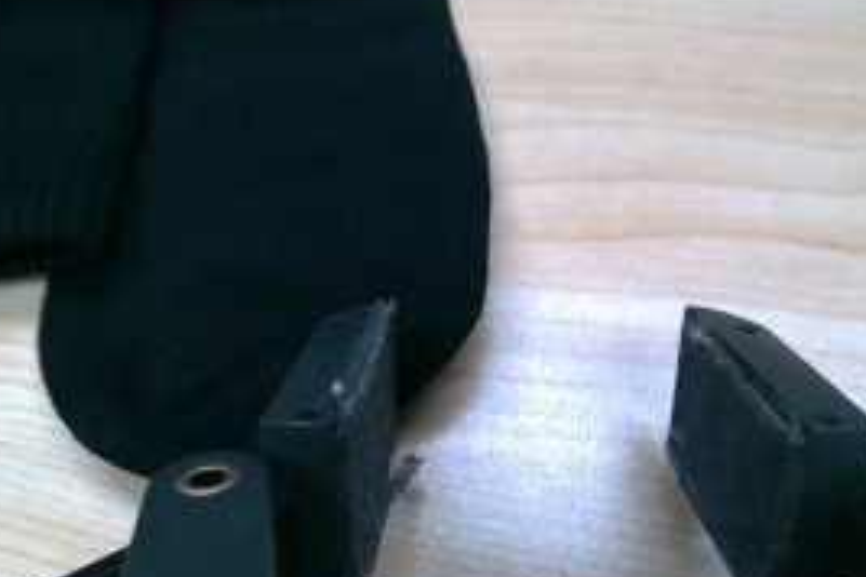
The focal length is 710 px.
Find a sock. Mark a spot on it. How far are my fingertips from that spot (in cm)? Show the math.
Where the fingertips would meet: at (534, 377), depth ≈ 11.2 cm
Sock: at (306, 209), depth ≈ 13.7 cm
Ahead = object depth − fingertip depth = 13.7 − 11.2 = 2.5 cm
Right of the fingertips ≈ -4.2 cm
Down from the fingertips ≈ -3.1 cm
Straight-line distance = √(ahead² + right² + down²) = √(2.5² + (-4.2)² + (-3.1)²) = 5.8 cm
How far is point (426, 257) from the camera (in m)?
0.130
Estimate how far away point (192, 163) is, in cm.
14.4
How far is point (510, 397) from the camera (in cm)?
11.7
